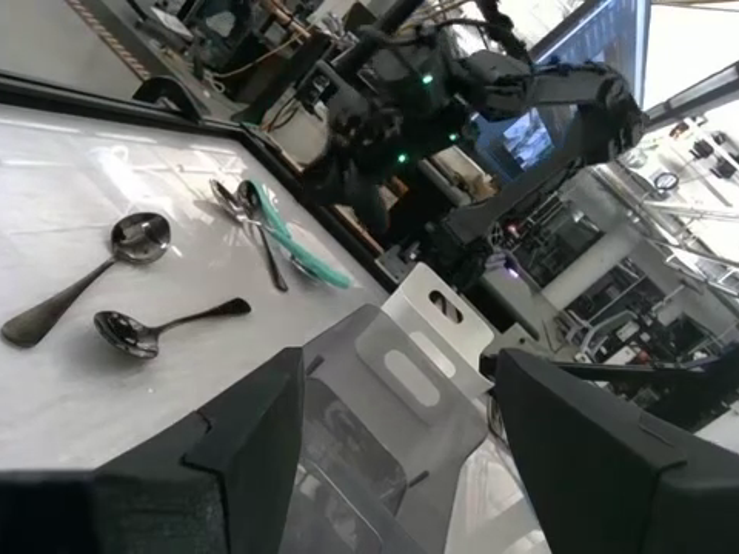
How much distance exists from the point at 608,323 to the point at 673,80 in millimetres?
1792

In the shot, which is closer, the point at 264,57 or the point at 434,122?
the point at 434,122

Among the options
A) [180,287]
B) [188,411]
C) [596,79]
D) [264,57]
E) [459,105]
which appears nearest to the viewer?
[188,411]

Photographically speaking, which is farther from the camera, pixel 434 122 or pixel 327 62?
pixel 327 62

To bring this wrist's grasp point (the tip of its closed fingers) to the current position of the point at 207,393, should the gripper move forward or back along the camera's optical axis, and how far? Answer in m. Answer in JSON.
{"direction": "forward", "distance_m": 0.212}

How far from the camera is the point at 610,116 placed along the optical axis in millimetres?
632

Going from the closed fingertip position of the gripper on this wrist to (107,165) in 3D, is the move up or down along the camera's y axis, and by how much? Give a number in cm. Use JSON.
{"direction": "up", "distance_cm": 11.8}

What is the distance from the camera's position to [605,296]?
3995 mm

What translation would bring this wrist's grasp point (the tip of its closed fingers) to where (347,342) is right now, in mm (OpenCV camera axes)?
(-31, 46, 393)

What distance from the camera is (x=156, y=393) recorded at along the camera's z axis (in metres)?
0.291

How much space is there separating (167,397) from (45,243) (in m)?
0.128

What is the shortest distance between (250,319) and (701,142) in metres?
4.657

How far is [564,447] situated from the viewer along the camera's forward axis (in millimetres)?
78

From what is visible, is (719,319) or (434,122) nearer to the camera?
(434,122)

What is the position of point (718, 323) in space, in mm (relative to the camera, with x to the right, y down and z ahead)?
(2671, 361, 3847)

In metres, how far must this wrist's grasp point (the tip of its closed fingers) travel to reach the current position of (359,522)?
0.259

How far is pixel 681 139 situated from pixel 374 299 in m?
4.383

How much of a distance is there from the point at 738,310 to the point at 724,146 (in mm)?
1278

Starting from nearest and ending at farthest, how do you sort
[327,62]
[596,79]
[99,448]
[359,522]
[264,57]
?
[99,448], [359,522], [596,79], [327,62], [264,57]

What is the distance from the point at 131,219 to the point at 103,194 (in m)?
0.051

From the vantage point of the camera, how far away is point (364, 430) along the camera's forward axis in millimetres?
412

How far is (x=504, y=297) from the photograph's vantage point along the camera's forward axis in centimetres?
119.4

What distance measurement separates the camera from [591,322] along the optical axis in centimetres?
401.3

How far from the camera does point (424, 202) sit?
118.1 centimetres

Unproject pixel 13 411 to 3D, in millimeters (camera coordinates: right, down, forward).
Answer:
(-164, 62, 223)

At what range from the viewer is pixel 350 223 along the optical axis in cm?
84.3

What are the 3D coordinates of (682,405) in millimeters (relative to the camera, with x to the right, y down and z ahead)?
(454, 187, 727)
